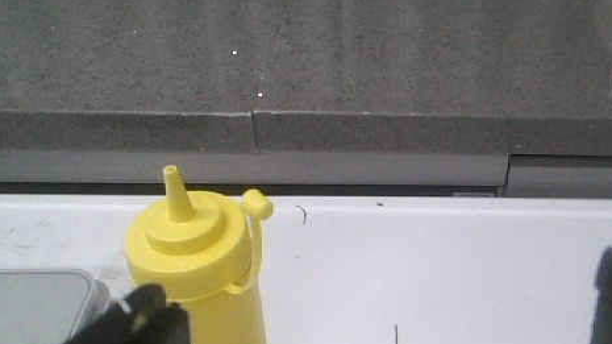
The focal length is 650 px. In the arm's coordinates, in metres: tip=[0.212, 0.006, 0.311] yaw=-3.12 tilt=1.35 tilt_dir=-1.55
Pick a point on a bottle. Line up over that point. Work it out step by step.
Bottle: at (212, 335)
Where the gripper would land: below the image
Error right in the image ≈ -0.091 m
Error up in the image ≈ 0.142 m
Image right, in the arm's axes = (cos(yaw), sin(yaw)) = (cos(-3.12), sin(-3.12)) = (-1.000, -0.022)
Image up, in the arm's axes = (-sin(yaw), cos(yaw)) = (0.022, -1.000)
Move = error right · image right + error up · image up = -0.091 · (-1.000, -0.022) + 0.142 · (0.022, -1.000) = (0.094, -0.140) m
Goal = tip + move = (0.212, 0.006) + (0.094, -0.140) = (0.306, -0.134) m
Length of the move = √(0.094² + (-0.140)²) = 0.169 m
Lined up before the move (within 0.02 m)? 0.169 ≥ 0.02, so no
